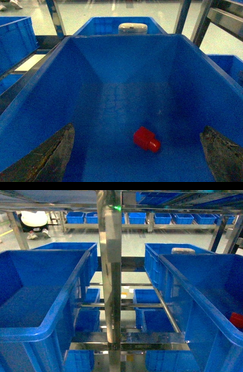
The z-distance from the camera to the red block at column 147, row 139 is 328 mm.
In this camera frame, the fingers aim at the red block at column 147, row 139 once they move down.
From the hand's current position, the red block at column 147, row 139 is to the right.
